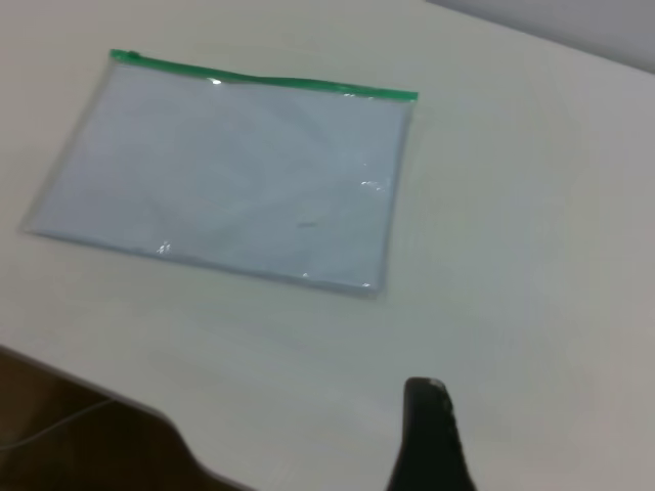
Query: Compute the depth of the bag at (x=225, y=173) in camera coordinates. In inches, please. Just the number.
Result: 23.2
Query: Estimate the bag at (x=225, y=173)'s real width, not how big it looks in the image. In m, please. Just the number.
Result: 0.313
